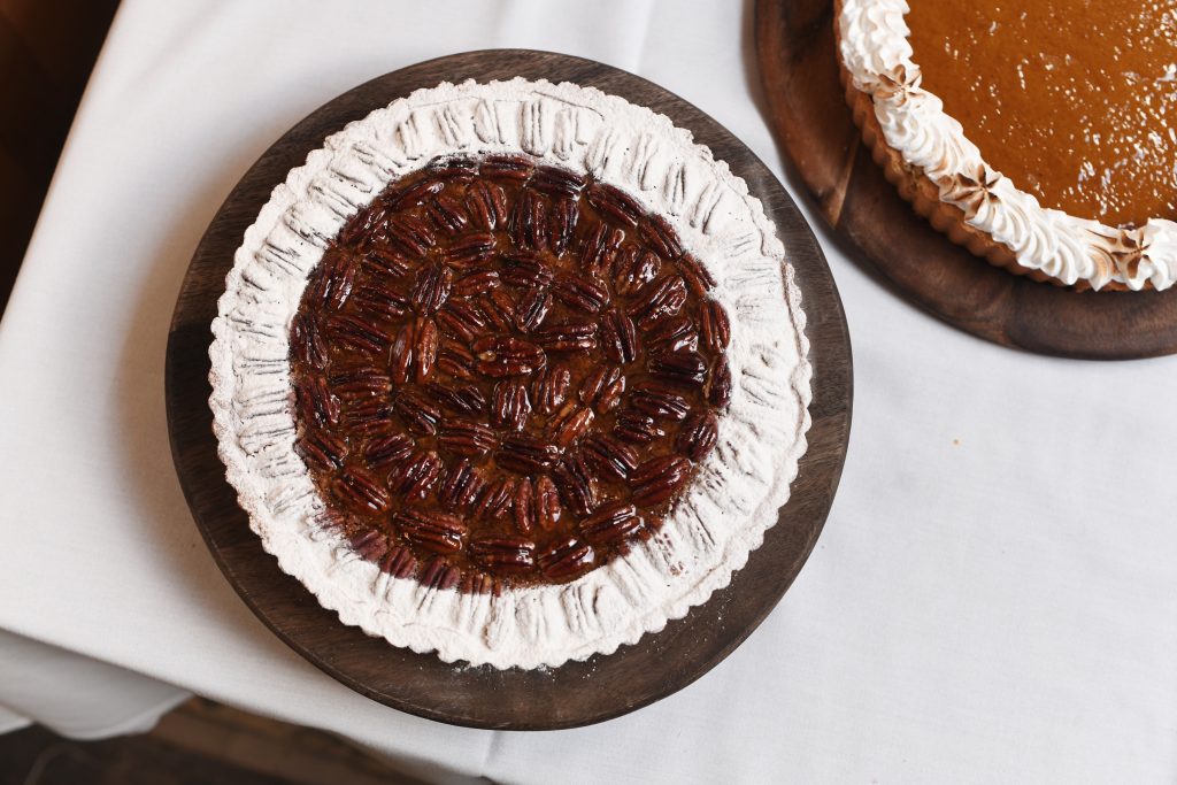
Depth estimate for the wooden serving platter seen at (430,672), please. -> Around 50.4 centimeters.
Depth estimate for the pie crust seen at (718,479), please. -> Around 51.9 centimeters.
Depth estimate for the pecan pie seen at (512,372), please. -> Around 52.4 centimeters.
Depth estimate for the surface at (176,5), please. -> Around 60.2 centimeters.
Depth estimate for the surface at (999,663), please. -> Around 57.0 centimeters.
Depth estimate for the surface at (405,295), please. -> Around 53.1 centimeters.
